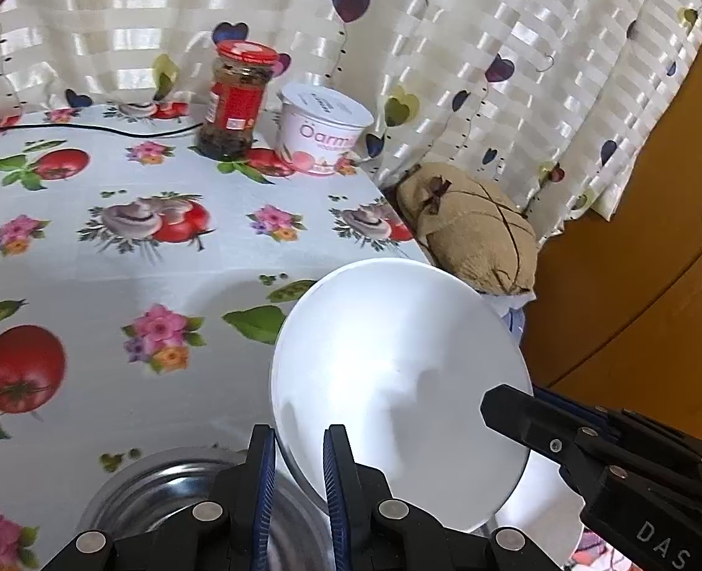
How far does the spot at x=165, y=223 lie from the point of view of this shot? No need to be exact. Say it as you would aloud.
Three hundred nine millimetres
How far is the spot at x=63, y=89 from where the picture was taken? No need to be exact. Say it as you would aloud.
Three hundred fifty-two millimetres
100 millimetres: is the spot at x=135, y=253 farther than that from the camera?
Yes
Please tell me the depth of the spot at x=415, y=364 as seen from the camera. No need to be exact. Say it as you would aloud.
One hundred seventy-nine millimetres
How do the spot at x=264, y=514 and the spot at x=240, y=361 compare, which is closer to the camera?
The spot at x=264, y=514
